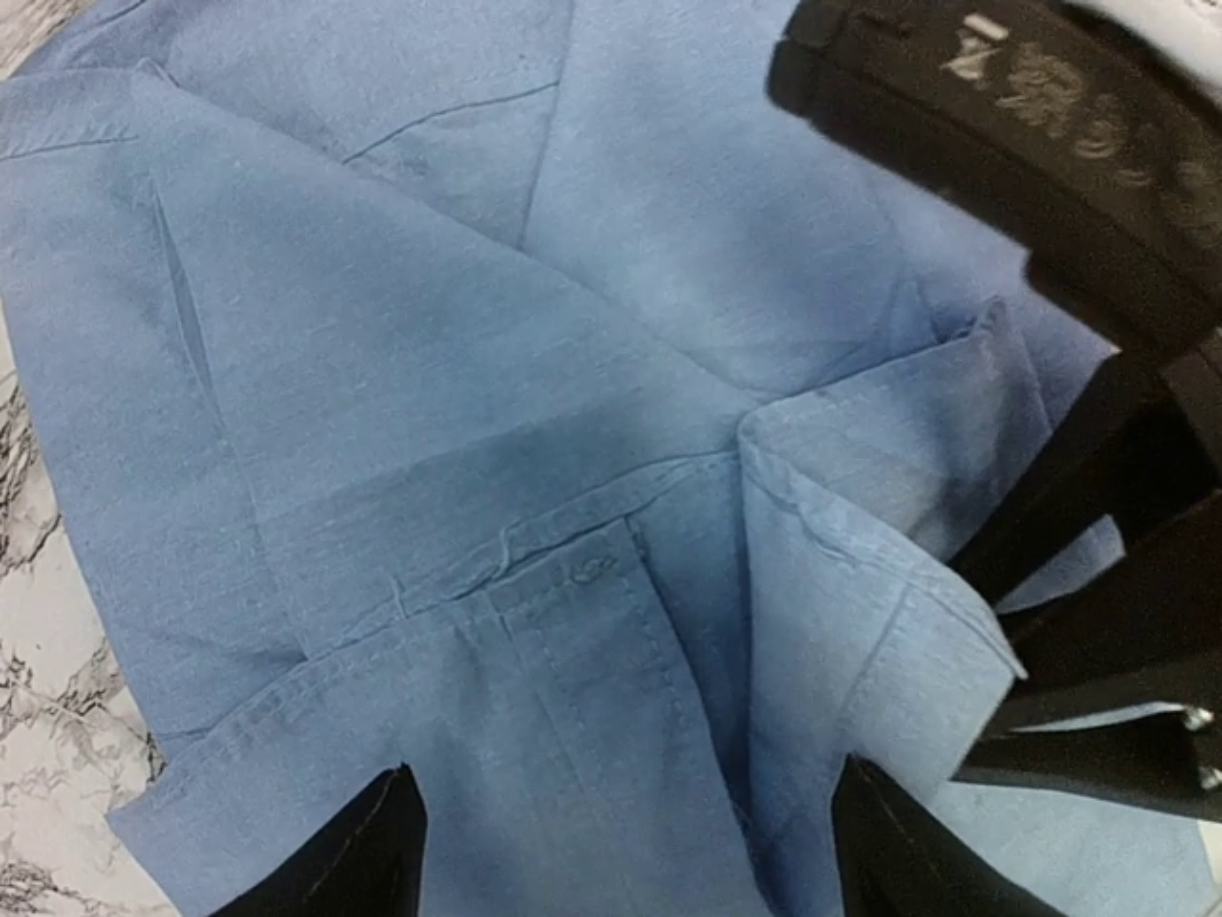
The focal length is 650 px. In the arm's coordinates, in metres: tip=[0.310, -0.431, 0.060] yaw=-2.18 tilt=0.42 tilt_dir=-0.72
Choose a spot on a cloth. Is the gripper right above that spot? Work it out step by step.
Cloth: at (527, 421)
Spot straight below the gripper: (623, 739)
Gap right in the picture ≈ -0.016 m
Gap up in the picture ≈ 0.063 m
Picture right, in the arm's axes = (cos(yaw), sin(yaw)) = (cos(-2.18), sin(-2.18)) = (-0.572, -0.820)
Picture up, in the arm's axes = (-sin(yaw), cos(yaw)) = (0.820, -0.572)
Move = gap right × picture right + gap up × picture up = -0.016 × (-0.572, -0.820) + 0.063 × (0.820, -0.572) = (0.061, -0.023) m
Goal = tip + move = (0.310, -0.431) + (0.061, -0.023) = (0.371, -0.454) m
Length of the move = √(0.061² + (-0.023)²) = 0.065 m
Lined up (within 0.02 m)? 0.065 ≥ 0.02, so no
